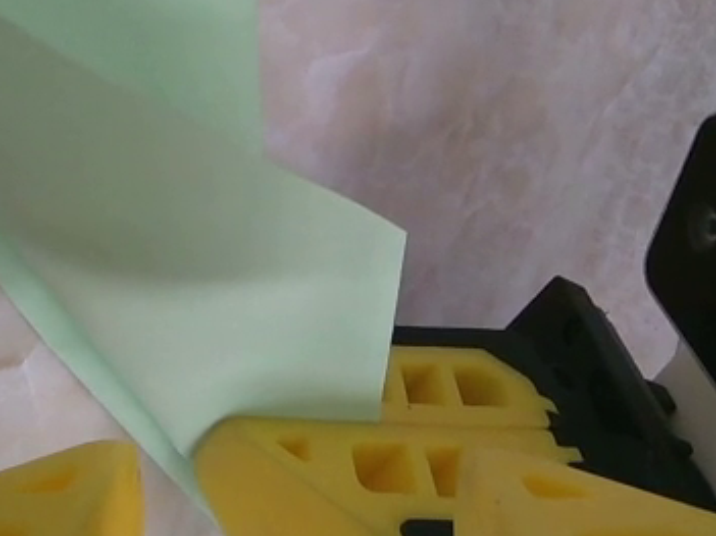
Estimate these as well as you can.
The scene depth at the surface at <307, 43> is 15 cm.
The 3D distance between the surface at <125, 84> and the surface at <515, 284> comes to 20 cm.
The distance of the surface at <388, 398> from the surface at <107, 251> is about 6 cm.
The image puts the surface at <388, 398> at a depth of 14 cm.
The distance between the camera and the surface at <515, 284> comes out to 29 cm.
